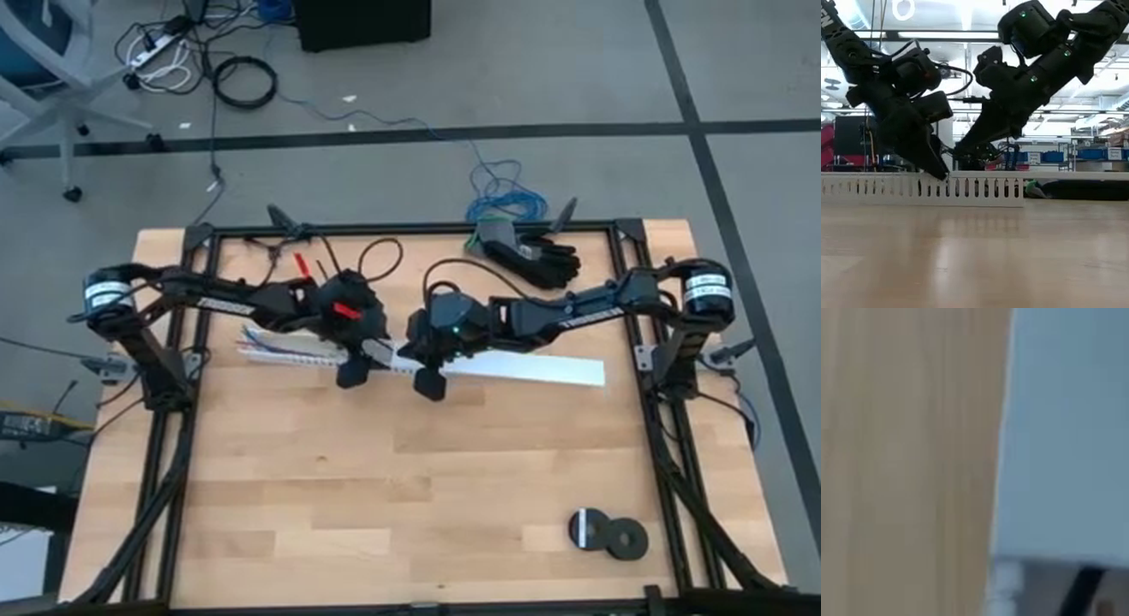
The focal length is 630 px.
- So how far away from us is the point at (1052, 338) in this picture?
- 11.9 cm
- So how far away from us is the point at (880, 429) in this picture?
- 17.0 cm
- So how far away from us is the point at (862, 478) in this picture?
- 16.4 cm
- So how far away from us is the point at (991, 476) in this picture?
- 16.2 cm
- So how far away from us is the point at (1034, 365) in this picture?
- 11.6 cm
